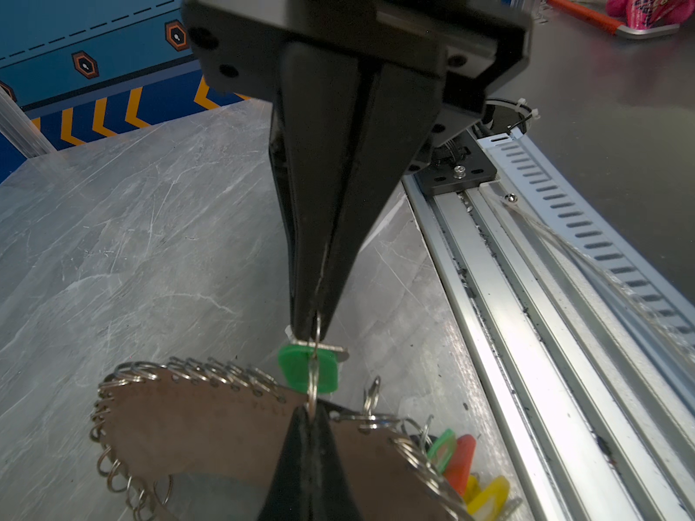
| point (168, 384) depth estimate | 10.9 cm |
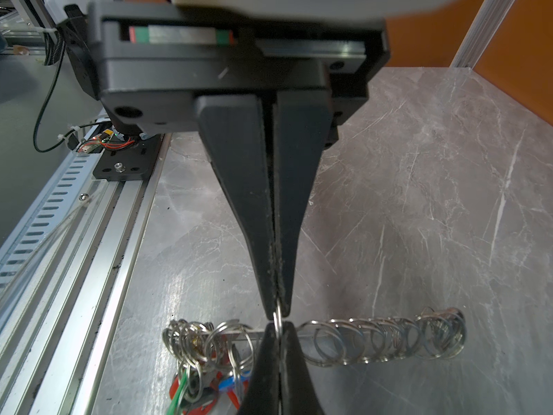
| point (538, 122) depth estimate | 44.2 cm |
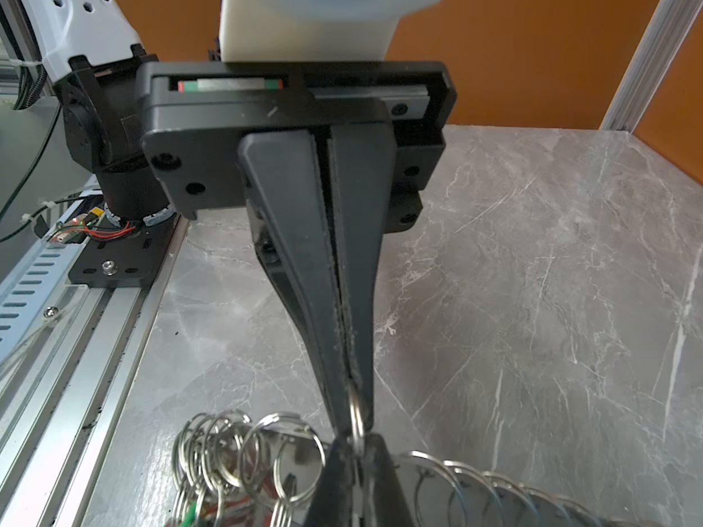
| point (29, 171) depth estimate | 44.2 cm |
